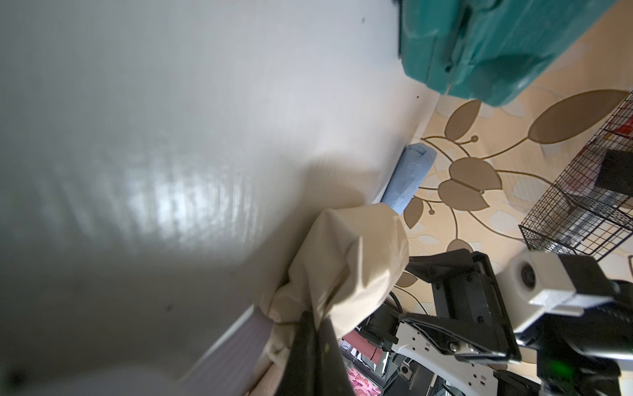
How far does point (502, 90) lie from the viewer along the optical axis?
0.266 ft

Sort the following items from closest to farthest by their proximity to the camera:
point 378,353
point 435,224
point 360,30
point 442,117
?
point 360,30 < point 378,353 < point 442,117 < point 435,224

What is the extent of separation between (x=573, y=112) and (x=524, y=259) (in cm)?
49.9

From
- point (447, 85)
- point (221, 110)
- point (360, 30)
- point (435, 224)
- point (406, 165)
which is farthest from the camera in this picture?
point (435, 224)

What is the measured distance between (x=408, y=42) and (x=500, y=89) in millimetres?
39

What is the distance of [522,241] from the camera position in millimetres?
608

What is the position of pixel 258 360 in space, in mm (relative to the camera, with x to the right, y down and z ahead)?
(-31, 83, 120)

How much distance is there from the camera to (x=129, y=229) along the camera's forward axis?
1.31 inches

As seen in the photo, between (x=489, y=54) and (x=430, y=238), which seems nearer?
(x=489, y=54)

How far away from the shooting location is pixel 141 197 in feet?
0.107

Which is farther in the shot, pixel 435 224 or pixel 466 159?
pixel 435 224

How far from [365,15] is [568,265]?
0.878 ft

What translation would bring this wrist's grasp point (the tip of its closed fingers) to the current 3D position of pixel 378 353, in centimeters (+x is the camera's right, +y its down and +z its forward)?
(15.2, 30.2, 43.7)

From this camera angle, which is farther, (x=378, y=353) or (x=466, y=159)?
(x=466, y=159)

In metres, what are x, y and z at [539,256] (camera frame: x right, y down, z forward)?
(0.208, 0.051, 0.204)

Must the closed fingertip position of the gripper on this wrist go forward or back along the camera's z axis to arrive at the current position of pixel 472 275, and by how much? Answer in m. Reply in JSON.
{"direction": "forward", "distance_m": 0.166}

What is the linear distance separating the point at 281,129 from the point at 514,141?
2.347 ft

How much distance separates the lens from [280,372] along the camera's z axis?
151 millimetres

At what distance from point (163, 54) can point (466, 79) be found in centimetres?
10.2

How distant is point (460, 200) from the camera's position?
65.5cm

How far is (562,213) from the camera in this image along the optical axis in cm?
52.1

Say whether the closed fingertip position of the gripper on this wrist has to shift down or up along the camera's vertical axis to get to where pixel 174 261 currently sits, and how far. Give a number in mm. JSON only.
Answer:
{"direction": "up", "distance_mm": 38}

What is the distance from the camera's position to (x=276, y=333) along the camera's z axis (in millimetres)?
104

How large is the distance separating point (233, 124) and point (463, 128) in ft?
2.318

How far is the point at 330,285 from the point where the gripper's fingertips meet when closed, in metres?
0.018

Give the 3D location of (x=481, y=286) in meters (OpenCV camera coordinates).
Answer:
(0.185, 0.093, 0.246)

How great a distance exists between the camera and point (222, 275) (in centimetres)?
6.1
